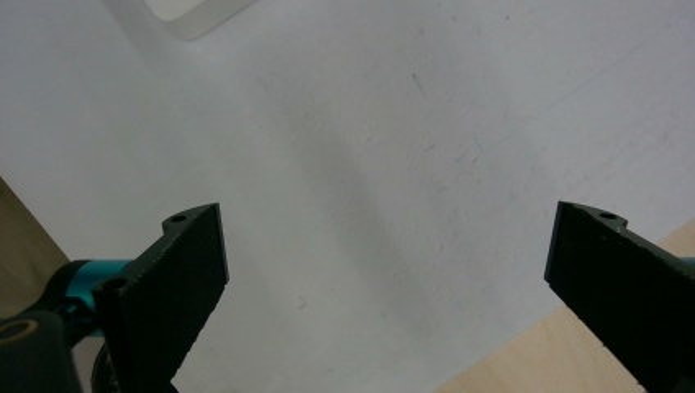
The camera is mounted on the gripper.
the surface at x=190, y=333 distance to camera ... 8.2 centimeters
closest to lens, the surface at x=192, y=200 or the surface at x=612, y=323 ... the surface at x=612, y=323
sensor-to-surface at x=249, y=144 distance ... 21.4 centimeters
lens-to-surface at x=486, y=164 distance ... 22.6 centimeters
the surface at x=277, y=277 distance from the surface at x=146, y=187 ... 9.6 centimeters
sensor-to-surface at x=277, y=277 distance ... 22.4 centimeters
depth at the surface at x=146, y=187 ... 21.2 centimeters
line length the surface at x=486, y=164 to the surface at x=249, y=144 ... 14.8 centimeters
